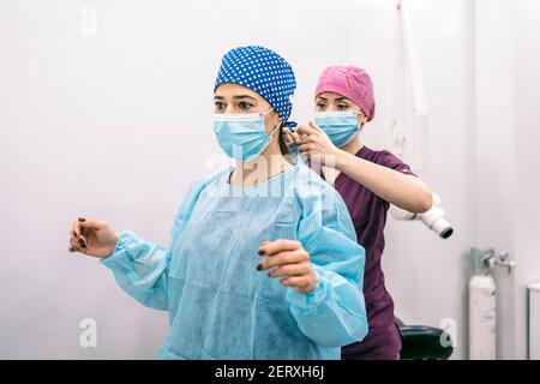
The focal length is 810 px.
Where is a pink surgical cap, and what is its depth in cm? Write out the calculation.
Location: (349, 87)
Edge pixels: (323, 71), (375, 103)
Apparent size = sqrt((375 - 323)**2 + (103 - 71)**2) = 61 px
Actual size ~ 16.2 cm
Depth = focal length * actual size / apparent size = 810 * 16.2 / 61 = 215.1 cm
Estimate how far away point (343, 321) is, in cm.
164.6
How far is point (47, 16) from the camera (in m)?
2.267
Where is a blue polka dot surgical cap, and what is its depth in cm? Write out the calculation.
Location: (261, 76)
Edge pixels: (226, 54), (292, 95)
Apparent size = sqrt((292 - 226)**2 + (95 - 54)**2) = 78 px
Actual size ~ 17.2 cm
Depth = focal length * actual size / apparent size = 810 * 17.2 / 78 = 178.6 cm
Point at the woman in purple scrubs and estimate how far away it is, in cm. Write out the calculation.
Location: (361, 191)
Edge pixels: (337, 66), (393, 359)
Apparent size = sqrt((393 - 337)**2 + (359 - 66)**2) = 298 px
Actual size ~ 76.6 cm
Depth = focal length * actual size / apparent size = 810 * 76.6 / 298 = 208.2 cm
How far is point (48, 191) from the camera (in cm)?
229.0
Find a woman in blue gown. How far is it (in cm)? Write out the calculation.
Location: (247, 239)
Edge pixels: (245, 357), (252, 47)
Apparent size = sqrt((252 - 245)**2 + (357 - 47)**2) = 310 px
Actual size ~ 68.4 cm
Depth = focal length * actual size / apparent size = 810 * 68.4 / 310 = 178.7 cm
